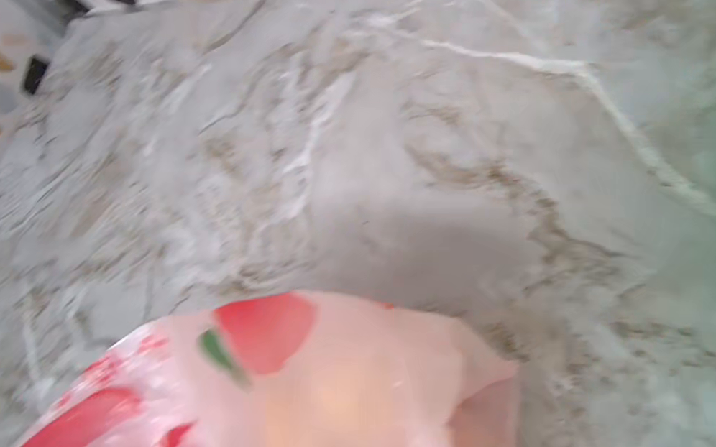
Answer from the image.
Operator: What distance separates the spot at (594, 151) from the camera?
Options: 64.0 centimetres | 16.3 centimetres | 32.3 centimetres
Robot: 32.3 centimetres
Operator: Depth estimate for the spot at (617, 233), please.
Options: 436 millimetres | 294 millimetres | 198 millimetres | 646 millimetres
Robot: 294 millimetres
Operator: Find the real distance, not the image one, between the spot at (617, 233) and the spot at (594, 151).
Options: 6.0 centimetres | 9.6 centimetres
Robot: 6.0 centimetres
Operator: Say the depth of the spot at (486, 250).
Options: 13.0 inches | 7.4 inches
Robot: 13.0 inches
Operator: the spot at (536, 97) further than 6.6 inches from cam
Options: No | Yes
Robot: Yes
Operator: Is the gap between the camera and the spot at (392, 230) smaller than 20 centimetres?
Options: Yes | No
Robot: No
